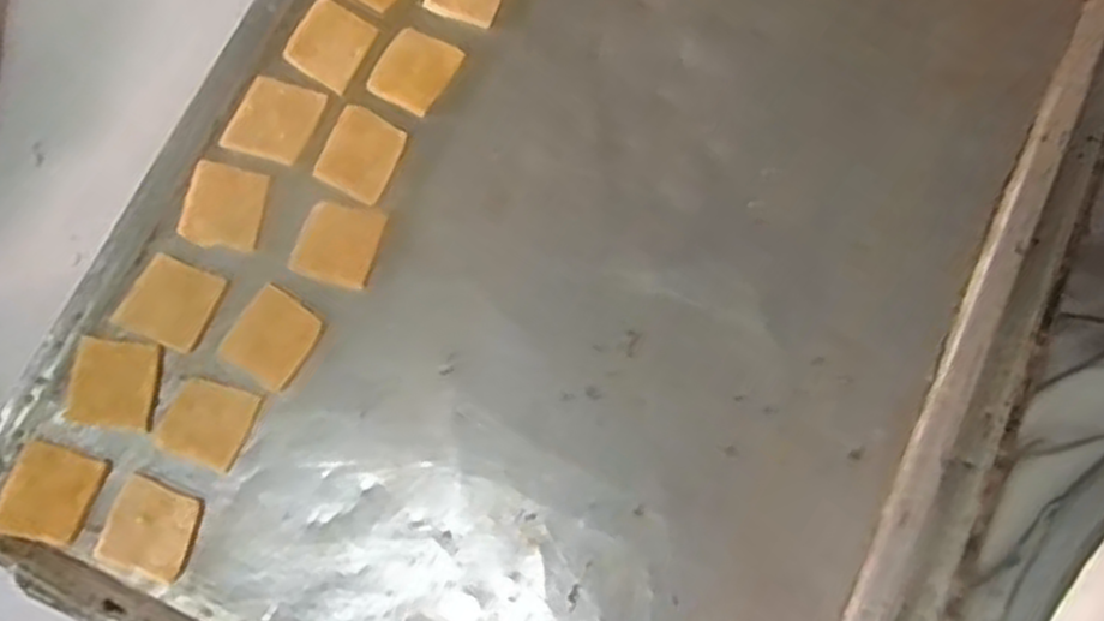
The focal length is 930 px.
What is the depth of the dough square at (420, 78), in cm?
39.4
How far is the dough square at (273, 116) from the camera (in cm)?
38.9
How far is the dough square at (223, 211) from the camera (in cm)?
38.0
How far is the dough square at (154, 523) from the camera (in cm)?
35.0
